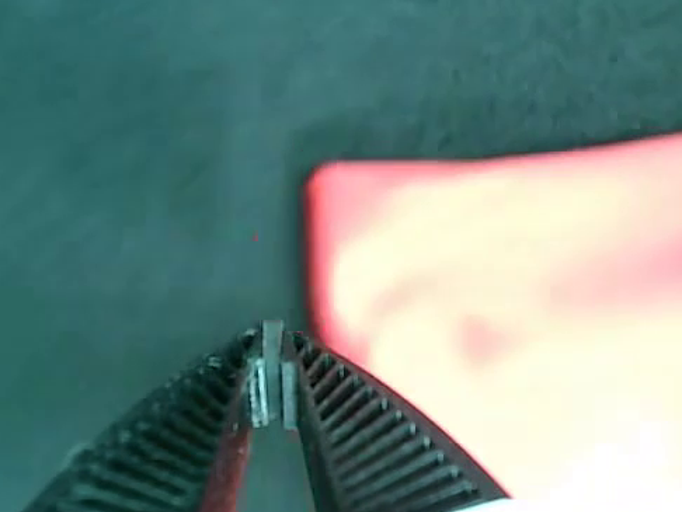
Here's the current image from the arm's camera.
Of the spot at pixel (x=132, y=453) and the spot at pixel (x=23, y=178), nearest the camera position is the spot at pixel (x=132, y=453).
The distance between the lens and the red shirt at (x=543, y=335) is 15.1 cm.
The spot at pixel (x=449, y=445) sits 9.4 cm from the camera.
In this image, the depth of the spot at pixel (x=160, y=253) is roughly 15.0 cm.
